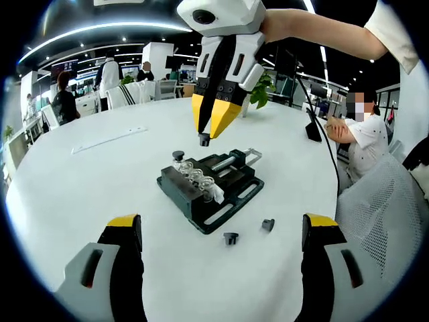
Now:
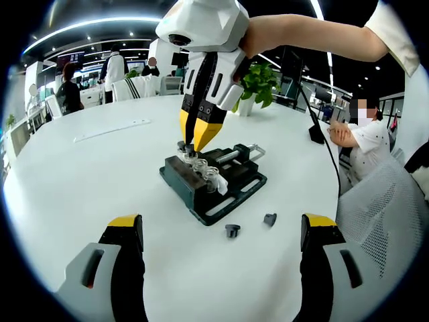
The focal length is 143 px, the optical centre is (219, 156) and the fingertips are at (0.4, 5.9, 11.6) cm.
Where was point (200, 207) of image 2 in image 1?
[198, 217]
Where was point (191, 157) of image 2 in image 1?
[186, 167]
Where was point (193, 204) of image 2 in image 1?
[191, 214]
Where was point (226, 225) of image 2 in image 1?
[224, 233]
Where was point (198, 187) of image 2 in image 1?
[194, 198]
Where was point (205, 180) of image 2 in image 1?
[201, 190]
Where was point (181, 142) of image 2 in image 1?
[177, 151]
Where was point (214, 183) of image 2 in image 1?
[210, 192]
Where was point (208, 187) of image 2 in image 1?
[205, 197]
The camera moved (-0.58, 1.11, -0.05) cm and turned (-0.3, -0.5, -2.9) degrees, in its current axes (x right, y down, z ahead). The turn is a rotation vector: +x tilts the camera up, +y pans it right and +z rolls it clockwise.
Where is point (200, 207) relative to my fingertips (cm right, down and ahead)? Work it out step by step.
Same point in image 1: (198, 217)
Lens distortion: small
Without the rotation = (198, 217) rotated by (0.3, 0.5, 2.9) degrees = (196, 215)
Disparity in y = 215 − 207 = 8 px, too small to triangulate
Depth ≈ 18.2 cm
Right of the camera ≈ -2.5 cm
Down from the camera ≈ 6.8 cm
Offset = (right, down, depth) − fingertips = (-2.5, 6.8, 18.2) − (0.4, 5.9, 11.6) = (-2.9, 0.9, 6.6) cm
Would closing now pinch that exact spot? no
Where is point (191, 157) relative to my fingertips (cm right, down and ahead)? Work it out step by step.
Same point in image 1: (186, 167)
Lens distortion: small
Without the rotation = (186, 167) rotated by (0.3, 0.5, 2.9) degrees = (187, 165)
Disparity in y = 165 − 157 = 8 px, too small to triangulate
Depth ≈ 20.1 cm
Right of the camera = (x − centre x) × depth ÷ focal length = (191 − 219) × 20.1 ÷ 143 = -3.9 cm
Down from the camera = (y − centre y) × depth ÷ focal length = (157 − 156) × 20.1 ÷ 143 = 0.1 cm
Offset = (right, down, depth) − fingertips = (-3.9, 0.1, 20.1) − (0.4, 5.9, 11.6) = (-4.3, -5.8, 8.5) cm
Would closing now pinch that exact spot? no
